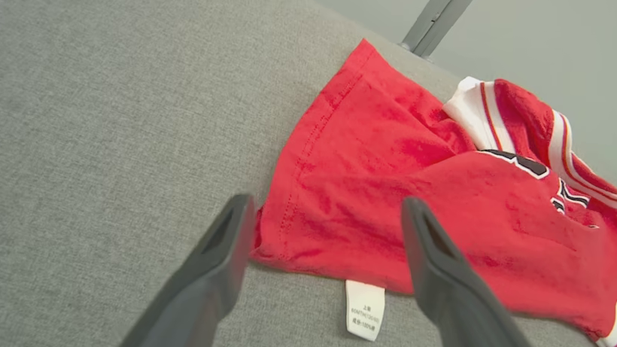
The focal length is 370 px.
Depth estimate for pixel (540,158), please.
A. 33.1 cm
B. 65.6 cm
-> A
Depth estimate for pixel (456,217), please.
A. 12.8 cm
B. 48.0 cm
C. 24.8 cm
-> C
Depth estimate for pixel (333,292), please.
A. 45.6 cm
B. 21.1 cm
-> B
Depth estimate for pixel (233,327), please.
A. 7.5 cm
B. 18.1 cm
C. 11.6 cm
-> B
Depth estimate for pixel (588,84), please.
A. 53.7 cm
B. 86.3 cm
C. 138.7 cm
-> B
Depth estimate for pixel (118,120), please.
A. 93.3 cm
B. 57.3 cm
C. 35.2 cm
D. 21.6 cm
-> D
